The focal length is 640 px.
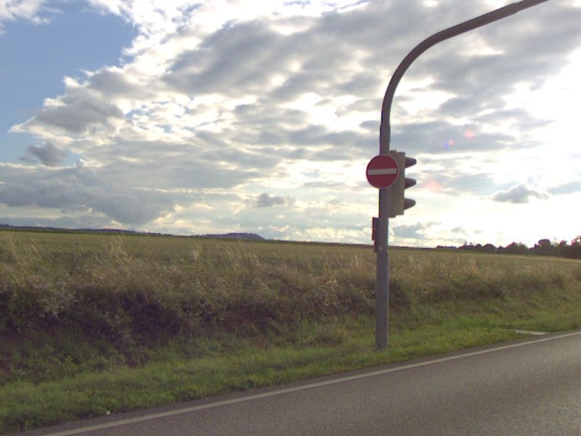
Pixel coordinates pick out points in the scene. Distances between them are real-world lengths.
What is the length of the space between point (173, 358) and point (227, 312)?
2.50 meters

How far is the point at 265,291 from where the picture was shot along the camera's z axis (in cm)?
1400

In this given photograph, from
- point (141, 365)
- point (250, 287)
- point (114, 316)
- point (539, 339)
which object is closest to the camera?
point (141, 365)

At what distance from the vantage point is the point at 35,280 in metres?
10.1

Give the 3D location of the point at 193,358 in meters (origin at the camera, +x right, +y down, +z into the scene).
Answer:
(-1.66, 2.33, 10.83)

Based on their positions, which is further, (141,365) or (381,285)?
(381,285)

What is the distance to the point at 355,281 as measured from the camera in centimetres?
1716

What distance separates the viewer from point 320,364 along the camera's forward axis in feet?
29.1

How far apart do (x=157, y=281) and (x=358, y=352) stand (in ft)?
12.6

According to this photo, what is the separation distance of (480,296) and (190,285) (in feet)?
39.1

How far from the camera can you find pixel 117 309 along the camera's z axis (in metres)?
11.0

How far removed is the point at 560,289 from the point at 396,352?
60.3 ft

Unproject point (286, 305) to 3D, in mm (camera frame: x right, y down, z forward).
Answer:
(-98, 1884, 14348)

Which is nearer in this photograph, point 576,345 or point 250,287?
point 576,345

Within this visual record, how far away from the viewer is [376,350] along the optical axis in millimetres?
10718

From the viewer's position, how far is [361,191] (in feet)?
39.3

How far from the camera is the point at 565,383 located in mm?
8273

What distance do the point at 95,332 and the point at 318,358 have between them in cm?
381

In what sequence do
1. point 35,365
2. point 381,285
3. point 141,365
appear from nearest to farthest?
point 35,365 < point 141,365 < point 381,285

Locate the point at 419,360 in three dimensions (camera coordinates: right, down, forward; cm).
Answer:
(188, 204, 978)

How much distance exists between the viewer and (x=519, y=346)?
38.2 feet

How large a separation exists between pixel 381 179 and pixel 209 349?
427 centimetres

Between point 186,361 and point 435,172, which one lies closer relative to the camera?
point 186,361
